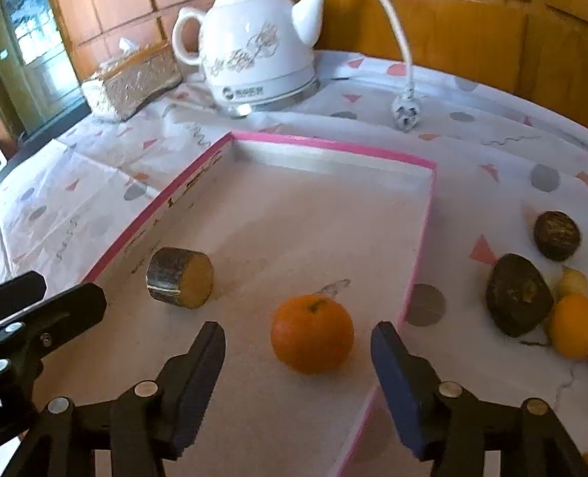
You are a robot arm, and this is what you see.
Question: please estimate depth for the surface at (257, 439)
Round it. Write numbers in words.
Answer: Thirteen centimetres

Question: please estimate depth for the surface at (407, 464)
Round it. Write numbers in words.
Answer: Eleven centimetres

Question: please estimate depth for the surface at (385, 51)
Round it. Write numbers in words.
Answer: Thirty-eight centimetres

Question: please estimate depth for the surface at (188, 437)
Round it. Write numbers in words.
Answer: Seven centimetres

Question: please estimate depth for the surface at (264, 221)
Round it. Write numbers in words.
Answer: Twenty-three centimetres

Question: please estimate depth for the surface at (537, 110)
Round it. Write numbers in words.
Answer: Twenty-eight centimetres

Question: What distance is there between the surface at (257, 439) and the surface at (537, 110)? Round it. Write numbers in words.
Answer: Forty-four centimetres

Question: In the actual world, the surface at (407, 464) is how far from the surface at (188, 437)? Round it. Write numbers in words.
Answer: Eleven centimetres

